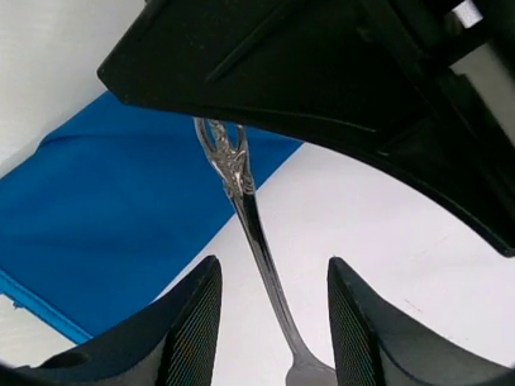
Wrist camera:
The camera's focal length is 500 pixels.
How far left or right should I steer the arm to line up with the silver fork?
left: 13 mm
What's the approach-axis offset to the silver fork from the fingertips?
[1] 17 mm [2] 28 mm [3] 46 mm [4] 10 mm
[2] 28 mm
